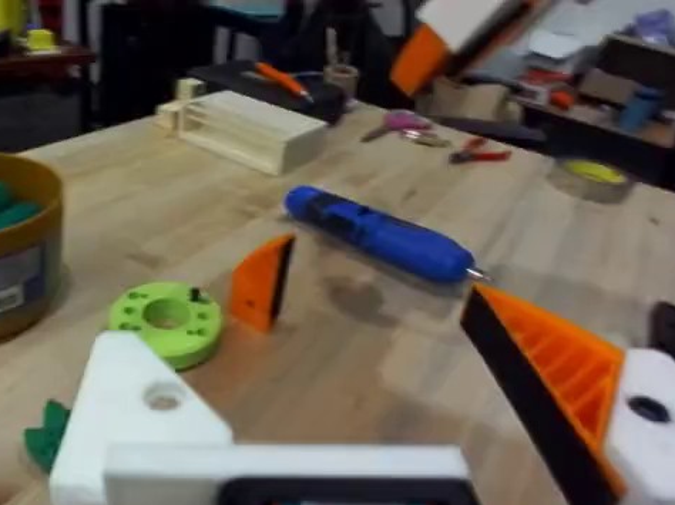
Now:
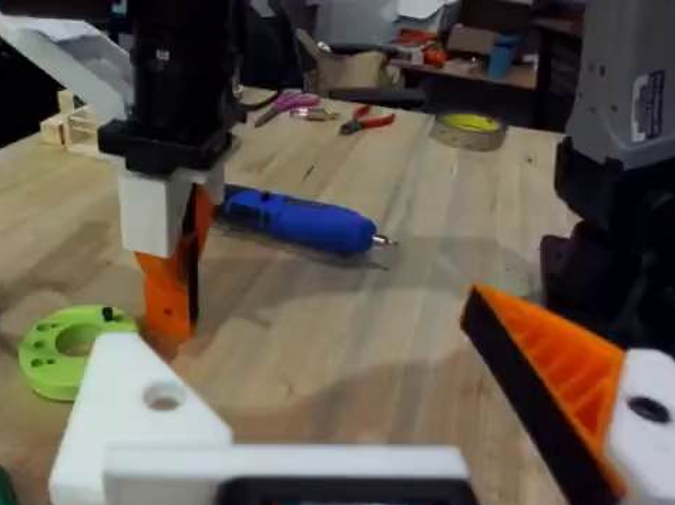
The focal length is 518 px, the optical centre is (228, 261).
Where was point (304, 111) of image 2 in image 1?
[414, 134]
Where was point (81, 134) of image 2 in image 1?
[194, 123]
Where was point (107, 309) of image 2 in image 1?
[194, 290]
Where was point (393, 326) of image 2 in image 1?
[476, 364]
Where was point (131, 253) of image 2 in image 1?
[224, 242]
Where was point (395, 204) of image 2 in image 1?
[497, 241]
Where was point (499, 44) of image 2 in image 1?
[639, 96]
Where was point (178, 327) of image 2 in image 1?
[258, 321]
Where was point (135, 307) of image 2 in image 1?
[221, 294]
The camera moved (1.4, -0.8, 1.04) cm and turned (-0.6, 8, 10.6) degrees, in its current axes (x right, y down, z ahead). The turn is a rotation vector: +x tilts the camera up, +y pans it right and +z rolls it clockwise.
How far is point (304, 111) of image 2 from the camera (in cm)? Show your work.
In image 1: (414, 134)
Lens distortion: small
Without the rotation = (414, 134) rotated by (0.6, -8, -10.6) degrees = (311, 108)
Shift in x = 311 − 304 = 7 px, too small to triangulate
Depth by eye ≈ 89.7 cm
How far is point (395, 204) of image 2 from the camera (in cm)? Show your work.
In image 1: (497, 241)
Lens distortion: small
Without the rotation = (497, 241) rotated by (0.6, -8, -10.6) degrees = (403, 197)
Shift in x = 403 − 395 = 8 px, too small to triangulate
Depth by eye ≈ 62.2 cm
